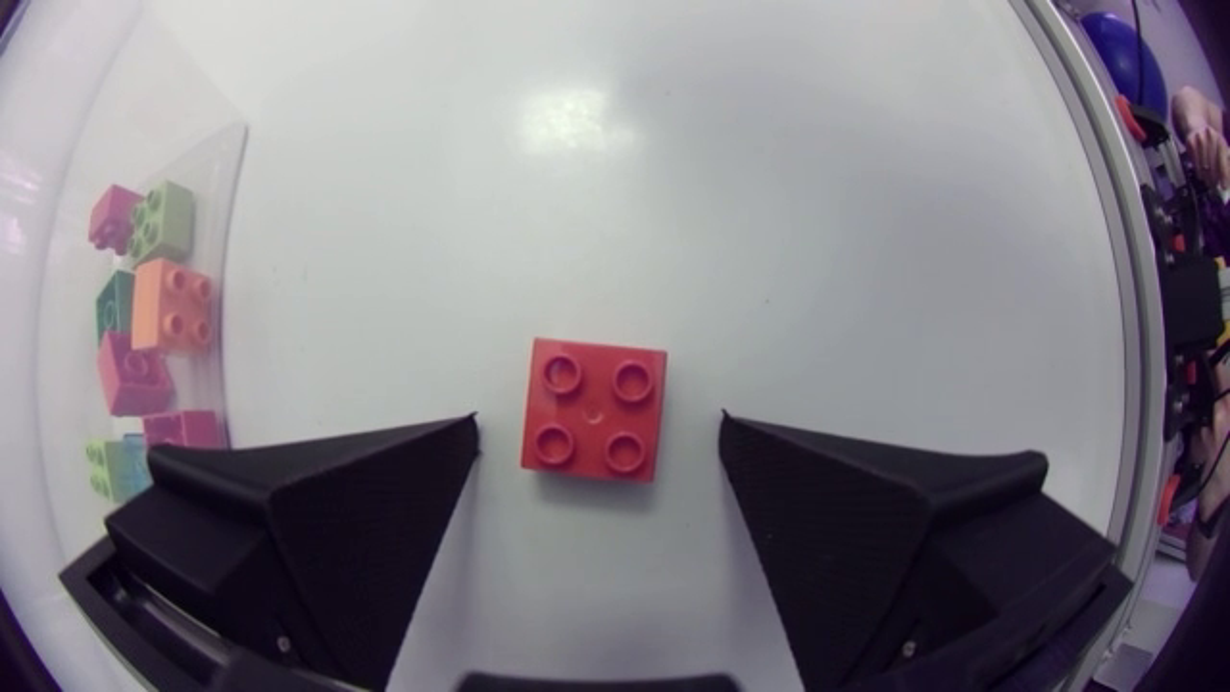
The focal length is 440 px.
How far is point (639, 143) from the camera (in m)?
0.13
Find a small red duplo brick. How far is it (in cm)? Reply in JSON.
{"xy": [596, 395], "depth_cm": 9.9}
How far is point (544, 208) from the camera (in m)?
0.12
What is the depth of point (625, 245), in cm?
12.3
